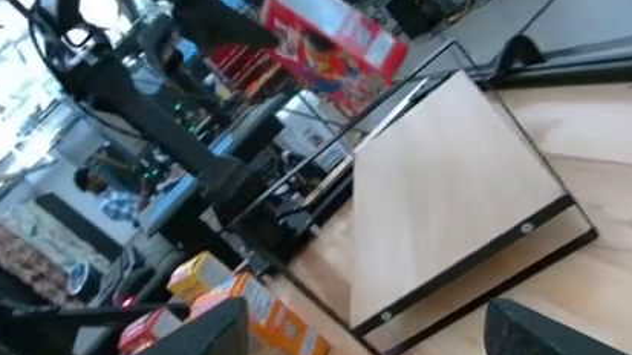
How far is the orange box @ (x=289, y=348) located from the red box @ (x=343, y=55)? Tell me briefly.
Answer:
The orange box @ (x=289, y=348) and the red box @ (x=343, y=55) are 0.273 m apart.
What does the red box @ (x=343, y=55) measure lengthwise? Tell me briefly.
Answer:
In the real world, the longest dimension of the red box @ (x=343, y=55) is about 0.133 m.
